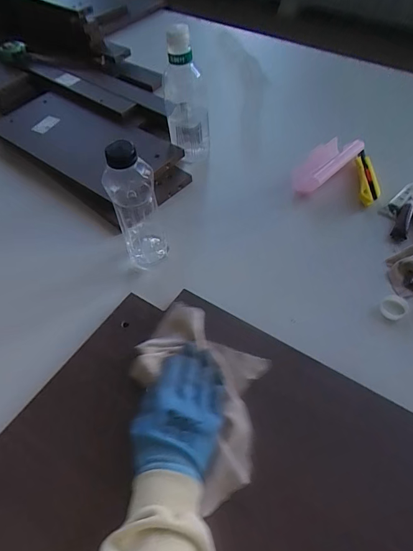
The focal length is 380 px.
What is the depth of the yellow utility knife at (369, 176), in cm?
72.2
